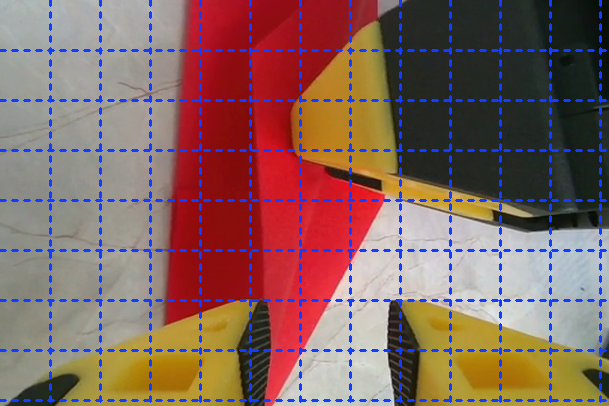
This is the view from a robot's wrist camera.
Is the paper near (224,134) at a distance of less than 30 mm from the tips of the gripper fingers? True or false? False.
